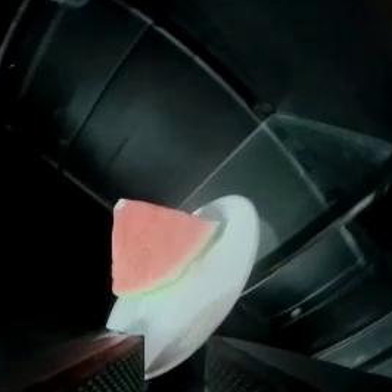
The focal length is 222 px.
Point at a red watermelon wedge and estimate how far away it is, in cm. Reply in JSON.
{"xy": [154, 243], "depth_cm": 14.9}
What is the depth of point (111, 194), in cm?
38.4
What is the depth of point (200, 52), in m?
0.251
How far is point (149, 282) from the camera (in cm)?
14.9
